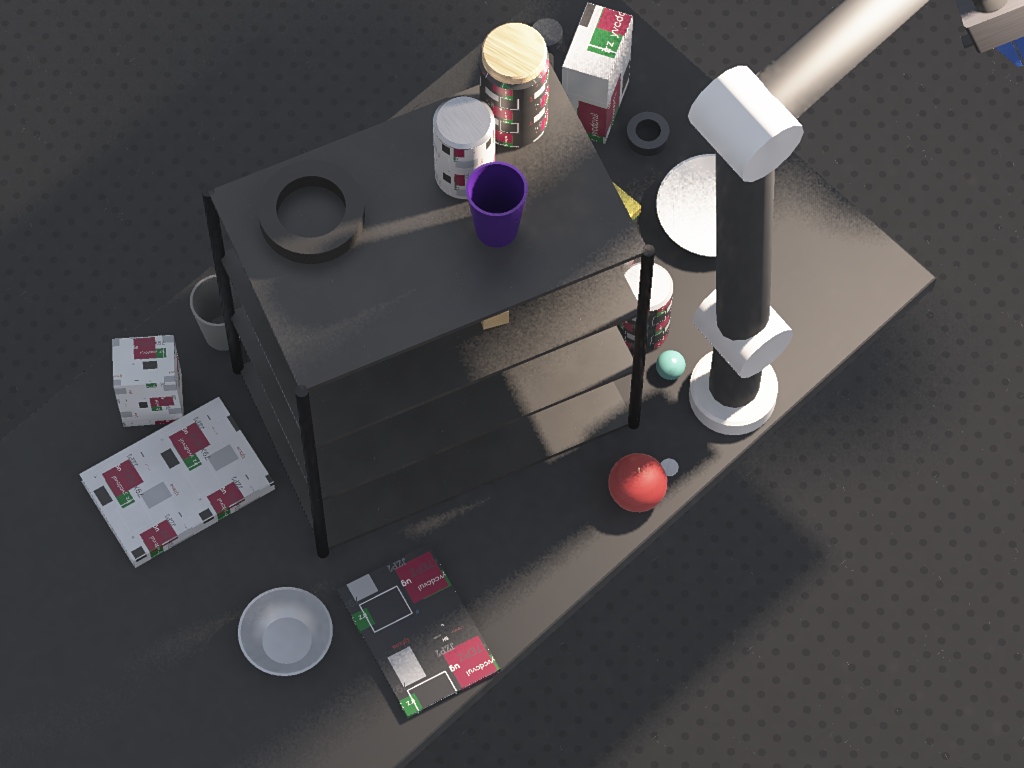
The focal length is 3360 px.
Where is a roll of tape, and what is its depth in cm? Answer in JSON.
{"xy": [647, 122], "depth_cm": 423.5}
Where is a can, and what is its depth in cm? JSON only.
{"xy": [461, 141], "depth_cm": 356.9}
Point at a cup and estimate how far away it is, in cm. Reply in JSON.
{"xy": [496, 202], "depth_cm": 365.3}
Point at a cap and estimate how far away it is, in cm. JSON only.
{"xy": [550, 33], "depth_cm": 428.0}
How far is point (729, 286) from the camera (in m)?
3.738
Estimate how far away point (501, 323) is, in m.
3.778
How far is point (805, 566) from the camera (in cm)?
485.1
